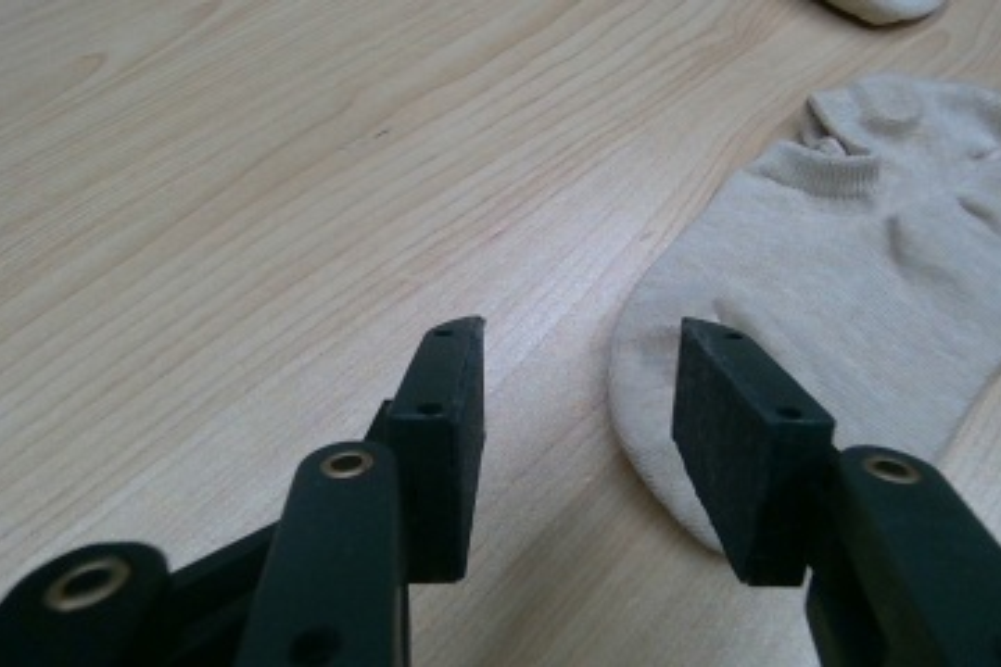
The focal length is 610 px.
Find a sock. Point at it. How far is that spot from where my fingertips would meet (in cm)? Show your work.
Where the fingertips would meet: pixel (574, 373), depth ≈ 11.4 cm
Sock: pixel (868, 248), depth ≈ 17.0 cm
Ahead = object depth − fingertip depth = 17.0 − 11.4 = 5.6 cm
Right of the fingertips ≈ 8.9 cm
Down from the fingertips ≈ -3.2 cm
Straight-line distance = √(ahead² + right² + down²) = √(5.6² + 8.9² + (-3.2)²) = 11.0 cm
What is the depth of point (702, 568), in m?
0.130
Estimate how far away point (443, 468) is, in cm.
7.4
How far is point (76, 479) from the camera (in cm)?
14.2
